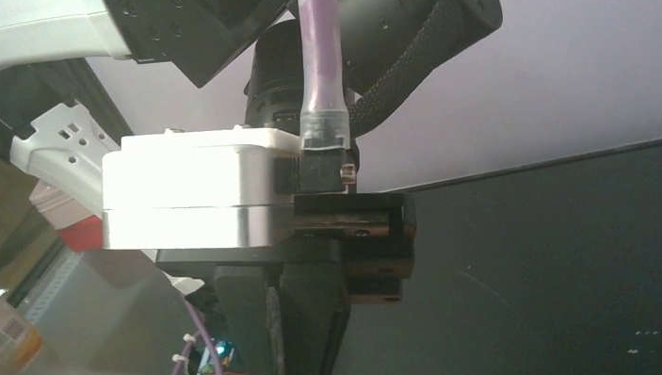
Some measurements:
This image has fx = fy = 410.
Relative to the camera, the spot at pixel (2, 59) sits at a depth of 25 centimetres.
Between the spot at pixel (412, 342) and the spot at pixel (201, 115), the one more in the foreground is the spot at pixel (412, 342).
In camera coordinates, the spot at pixel (65, 118) has a depth of 33 centimetres.
The range from the camera to the spot at pixel (563, 15) is 54 centimetres.
Measured from the camera, the spot at pixel (290, 47) is 19 centimetres away.
Looking through the camera, the spot at pixel (147, 365) is about 49 centimetres away.
